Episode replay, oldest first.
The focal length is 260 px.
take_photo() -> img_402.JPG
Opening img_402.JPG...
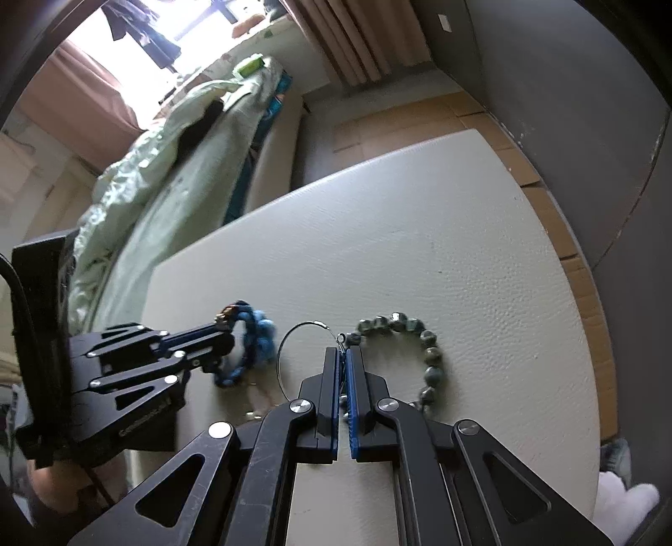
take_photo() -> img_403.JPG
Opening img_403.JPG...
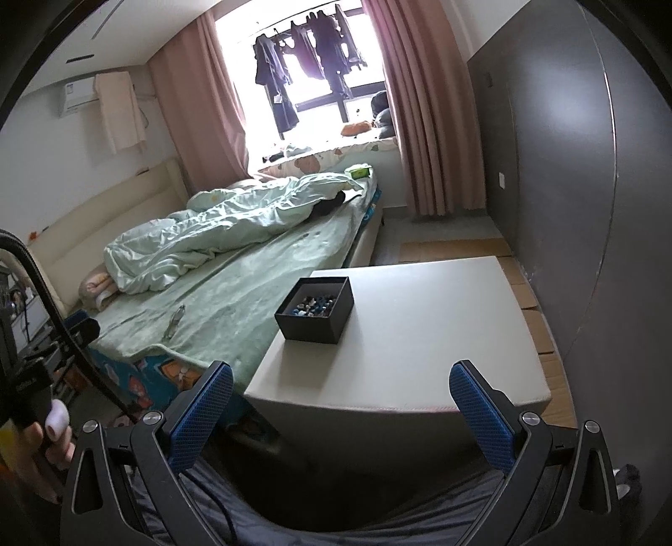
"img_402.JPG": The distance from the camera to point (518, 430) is 8.5 cm.
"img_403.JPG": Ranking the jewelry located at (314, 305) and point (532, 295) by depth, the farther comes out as point (532, 295).
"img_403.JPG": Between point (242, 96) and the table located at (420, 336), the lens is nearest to the table located at (420, 336).
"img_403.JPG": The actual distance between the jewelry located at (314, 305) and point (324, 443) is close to 25.2 cm.
